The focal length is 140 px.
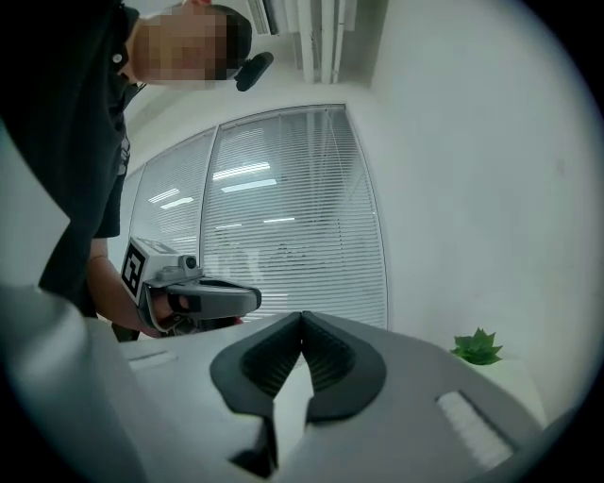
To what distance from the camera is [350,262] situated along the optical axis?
30.18 inches

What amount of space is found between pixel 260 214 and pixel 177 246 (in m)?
0.697

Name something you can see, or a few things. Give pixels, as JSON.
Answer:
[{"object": "plant", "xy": [475, 346]}]

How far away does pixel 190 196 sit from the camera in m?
0.910

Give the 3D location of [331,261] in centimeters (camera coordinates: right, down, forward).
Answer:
(16.3, 11.7, 77.5)

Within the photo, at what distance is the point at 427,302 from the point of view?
636 millimetres

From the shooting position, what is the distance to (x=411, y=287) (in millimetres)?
682

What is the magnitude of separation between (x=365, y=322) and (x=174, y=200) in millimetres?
1654

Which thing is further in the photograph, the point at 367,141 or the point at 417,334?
the point at 367,141

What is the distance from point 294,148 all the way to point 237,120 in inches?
26.45

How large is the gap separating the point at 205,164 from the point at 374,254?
1.380m

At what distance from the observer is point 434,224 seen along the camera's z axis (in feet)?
2.155

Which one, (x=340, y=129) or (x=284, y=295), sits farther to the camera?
(x=340, y=129)

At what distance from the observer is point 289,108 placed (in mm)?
936

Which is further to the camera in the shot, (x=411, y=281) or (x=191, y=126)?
(x=191, y=126)

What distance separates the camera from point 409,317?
659 mm

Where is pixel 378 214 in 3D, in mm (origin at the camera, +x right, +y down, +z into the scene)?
(452, -154, 776)

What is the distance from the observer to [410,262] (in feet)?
2.294
